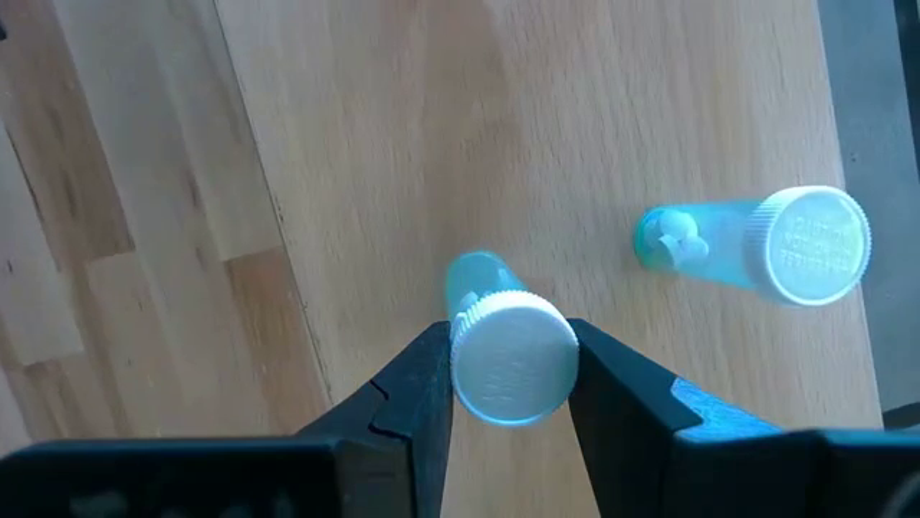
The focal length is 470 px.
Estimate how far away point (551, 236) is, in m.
0.15
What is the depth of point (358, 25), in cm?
14.1
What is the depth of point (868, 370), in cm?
18.2
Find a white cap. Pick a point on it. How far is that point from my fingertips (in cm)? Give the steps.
Where the fingertips would meet: at (514, 339), depth ≈ 10.9 cm
White cap: at (512, 335), depth ≈ 9.1 cm
Forward = object depth - fingertip depth = 9.1 - 10.9 = -1.8 cm
Right of the fingertips ≈ -0.2 cm
Down from the fingertips ≈ -0.4 cm
Straight-line distance = √(forward² + right² + down²) = √((-1.8)² + (-0.2)² + (-0.4)²) = 1.9 cm
